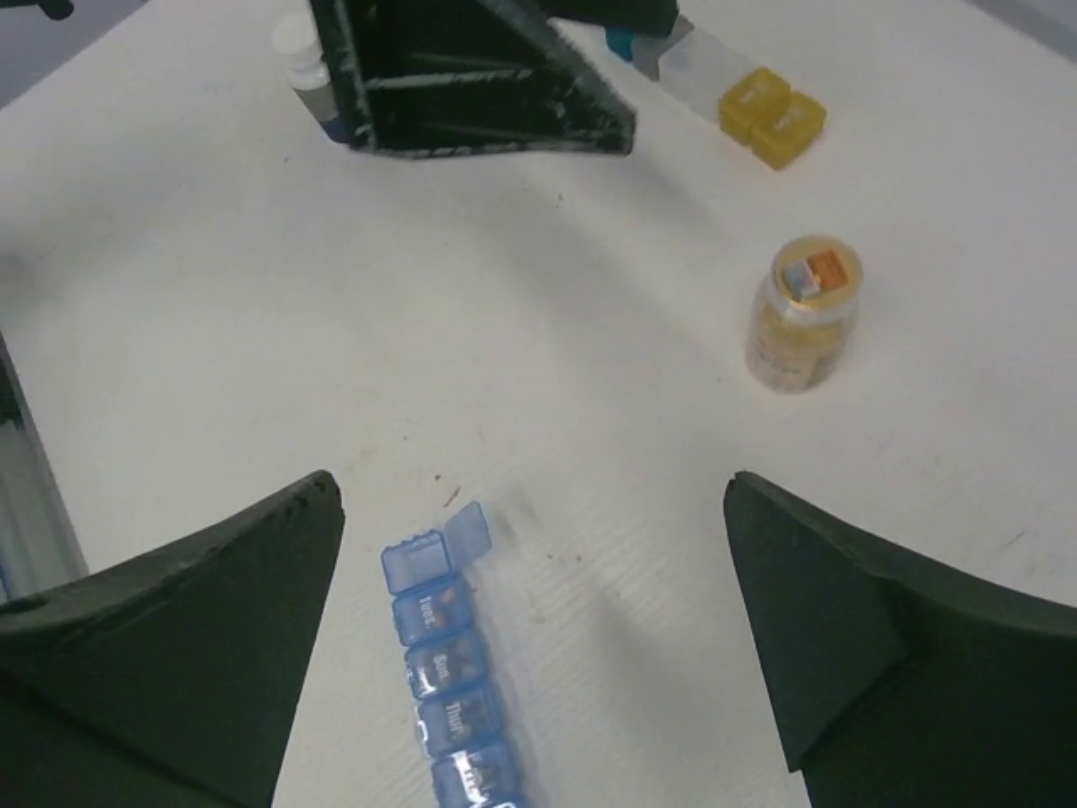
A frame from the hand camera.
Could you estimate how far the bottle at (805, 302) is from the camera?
29.2 cm.
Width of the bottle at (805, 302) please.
4.6 cm.
